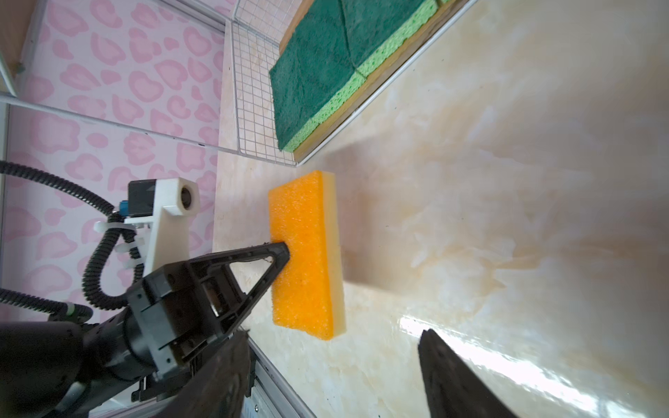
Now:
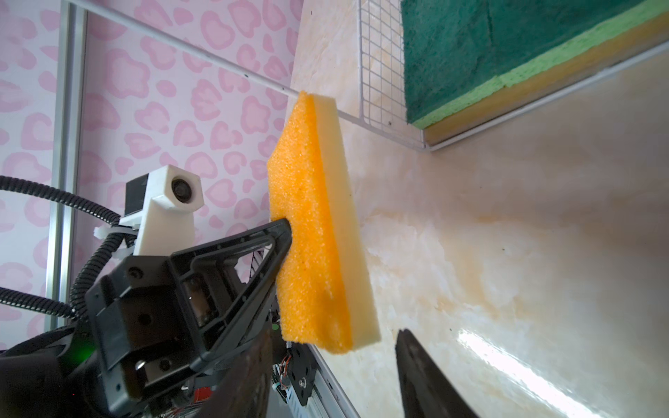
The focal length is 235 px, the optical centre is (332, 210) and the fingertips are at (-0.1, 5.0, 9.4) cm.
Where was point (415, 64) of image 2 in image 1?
[278, 112]
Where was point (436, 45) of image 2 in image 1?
[285, 100]
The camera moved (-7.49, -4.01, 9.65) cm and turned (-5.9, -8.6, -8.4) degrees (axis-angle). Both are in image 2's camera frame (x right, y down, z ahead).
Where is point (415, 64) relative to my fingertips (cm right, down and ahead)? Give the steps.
Match in image 1: (278, 112)
Lens distortion: small
Corrected for the turn = (278, 112) rotated by (5.9, 8.6, 8.4) degrees = (329, 80)
Parallax in x = 329 − 415 = -86 px
Pixels from centre = 329 − 332 = -3 px
Depth = (focal length × move right − pixels from centre × move ahead) ÷ parallax = (235 × (-7.49) − (-3) × 9.65) ÷ (-86) = (-1760.15 − (-28.95)) ÷ (-86) = -1731.2 ÷ (-86) = 20.1 cm
Right of the camera ≈ 7.1 cm
Down from the camera ≈ -11.7 cm
From the fingertips = (right, down, depth) − fingertips = (7.1, -11.7, 20.1) − (-0.1, 5.0, 9.4) = (7.2, -16.7, 10.7) cm
Between the fingers? no
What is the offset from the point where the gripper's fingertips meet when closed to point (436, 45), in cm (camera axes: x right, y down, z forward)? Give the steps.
Match in image 1: (285, 100)
Lens distortion: small
Corrected for the turn = (285, 100) rotated by (5.9, 8.6, 8.4) degrees = (338, 67)
Parallax in x = 338 − 436 = -98 px
Pixels from centre = 338 − 332 = 6 px
Depth = (focal length × move right − pixels from centre × move ahead) ÷ parallax = (235 × (-7.49) − 6 × 9.65) ÷ (-98) = (-1760.15 − 57.9) ÷ (-98) = -1818.05 ÷ (-98) = 18.6 cm
Right of the camera ≈ 8.2 cm
Down from the camera ≈ -12.2 cm
From the fingertips = (right, down, depth) − fingertips = (8.2, -12.2, 18.6) − (-0.1, 5.0, 9.4) = (8.3, -17.2, 9.2) cm
Between the fingers? no
